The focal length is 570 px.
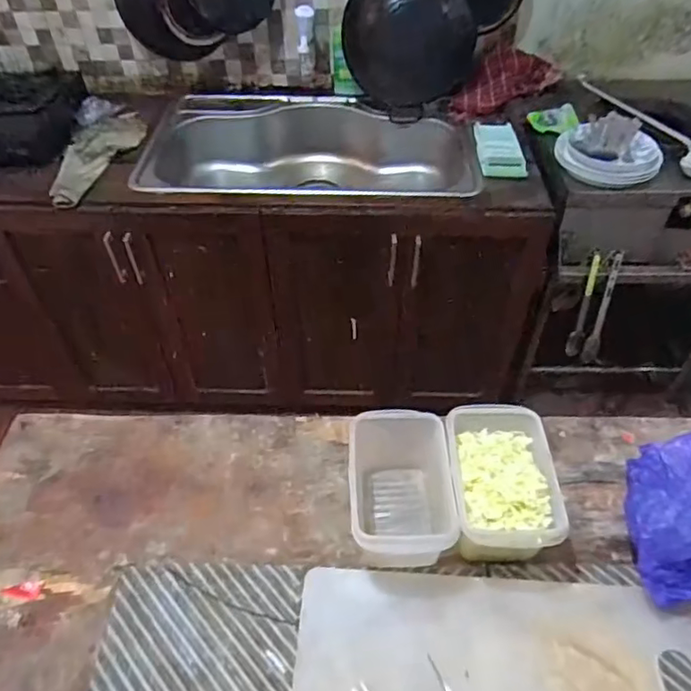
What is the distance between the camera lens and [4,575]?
24.43 inches

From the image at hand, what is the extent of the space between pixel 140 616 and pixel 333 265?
99.3cm

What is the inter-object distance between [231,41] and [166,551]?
140.4 cm

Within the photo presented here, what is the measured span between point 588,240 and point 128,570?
3.909ft

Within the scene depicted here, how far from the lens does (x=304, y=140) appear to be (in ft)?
5.538

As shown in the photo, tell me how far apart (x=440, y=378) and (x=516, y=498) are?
102.4 centimetres

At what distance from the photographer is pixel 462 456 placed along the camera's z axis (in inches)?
24.47

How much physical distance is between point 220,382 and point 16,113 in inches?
35.76

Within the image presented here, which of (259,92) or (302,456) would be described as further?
(259,92)

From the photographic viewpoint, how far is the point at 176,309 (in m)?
1.564

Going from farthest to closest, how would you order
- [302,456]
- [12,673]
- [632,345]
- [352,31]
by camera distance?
[632,345] > [352,31] > [302,456] > [12,673]

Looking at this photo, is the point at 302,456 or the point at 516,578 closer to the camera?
the point at 516,578

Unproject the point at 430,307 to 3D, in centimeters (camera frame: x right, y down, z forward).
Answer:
(22.2, -10.0, 148.7)

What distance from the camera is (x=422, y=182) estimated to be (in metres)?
1.601

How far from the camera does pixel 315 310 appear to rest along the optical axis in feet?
5.002

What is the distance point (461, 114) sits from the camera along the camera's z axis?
1532mm

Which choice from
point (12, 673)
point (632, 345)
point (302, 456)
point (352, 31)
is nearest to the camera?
point (12, 673)

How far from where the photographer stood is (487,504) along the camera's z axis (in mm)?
583

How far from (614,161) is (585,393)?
857 millimetres

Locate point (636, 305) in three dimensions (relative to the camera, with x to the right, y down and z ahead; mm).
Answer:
(908, -124, 1762)

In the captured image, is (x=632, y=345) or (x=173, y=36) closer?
(x=173, y=36)

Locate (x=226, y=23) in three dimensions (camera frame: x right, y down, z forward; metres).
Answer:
(-0.319, -0.865, 1.521)

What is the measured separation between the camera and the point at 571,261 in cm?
137.2
